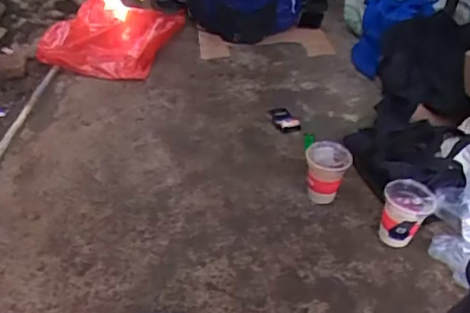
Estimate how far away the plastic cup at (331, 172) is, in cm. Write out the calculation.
Endpoints: (328, 140), (328, 203)
Physical size ≈ 13.5 cm
Apparent size = 203 − 140 = 63 px
Focal length ≈ 530 px
Depth = focal length × physical size ÷ apparent size = 530 × 13.5 ÷ 63 = 113.6 cm
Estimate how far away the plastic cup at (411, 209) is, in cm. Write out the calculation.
Endpoints: (403, 179), (403, 247)
Physical size ≈ 13.2 cm
Apparent size = 247 − 179 = 68 px
Depth = focal length × physical size ÷ apparent size = 530 × 13.2 ÷ 68 = 102.9 cm
